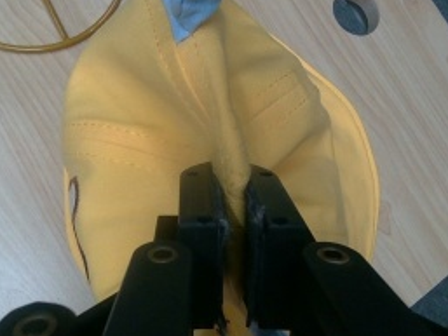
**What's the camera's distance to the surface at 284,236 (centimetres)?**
The surface at 284,236 sits about 7.8 cm away.

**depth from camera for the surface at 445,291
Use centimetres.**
It's about 104.3 cm away.

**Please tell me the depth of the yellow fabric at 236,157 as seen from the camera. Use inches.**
4.1 in or so.

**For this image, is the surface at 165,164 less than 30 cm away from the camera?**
Yes

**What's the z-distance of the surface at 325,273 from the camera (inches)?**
It's roughly 2.7 in from the lens.

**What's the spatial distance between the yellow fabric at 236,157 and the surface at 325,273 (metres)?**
Approximately 0.044 m.

